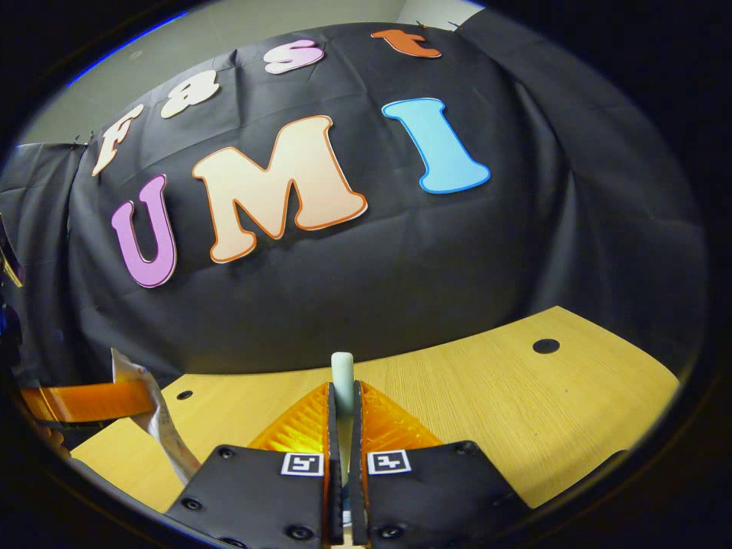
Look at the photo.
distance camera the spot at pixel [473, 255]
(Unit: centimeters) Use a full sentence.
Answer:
The camera is separated from the spot at pixel [473, 255] by 48.8 cm.
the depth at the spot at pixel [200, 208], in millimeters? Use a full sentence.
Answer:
The depth of the spot at pixel [200, 208] is 468 mm.
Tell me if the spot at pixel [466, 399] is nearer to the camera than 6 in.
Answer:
No
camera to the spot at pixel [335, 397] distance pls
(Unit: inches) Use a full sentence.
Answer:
The distance between the lens and the spot at pixel [335, 397] is 4.5 in.
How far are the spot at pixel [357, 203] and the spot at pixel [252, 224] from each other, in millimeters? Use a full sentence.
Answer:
The distance from the spot at pixel [357, 203] to the spot at pixel [252, 224] is 228 mm.
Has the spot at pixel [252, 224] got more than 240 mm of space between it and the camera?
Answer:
Yes
